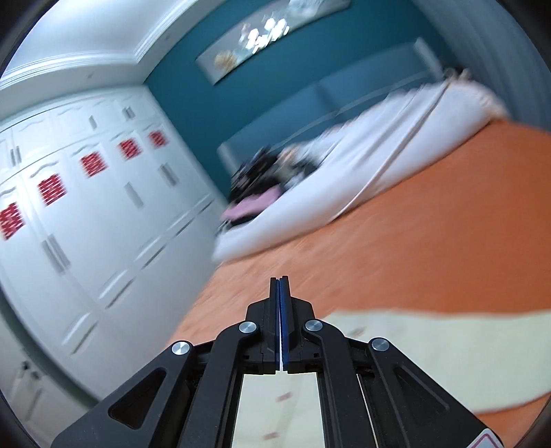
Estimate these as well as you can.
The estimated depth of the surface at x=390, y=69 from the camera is 1007 mm.
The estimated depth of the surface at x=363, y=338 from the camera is 316 mm.
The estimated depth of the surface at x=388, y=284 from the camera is 386 mm.
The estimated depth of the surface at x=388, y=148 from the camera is 680 mm.
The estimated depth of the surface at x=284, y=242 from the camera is 855 mm.
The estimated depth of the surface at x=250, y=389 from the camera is 346 mm.
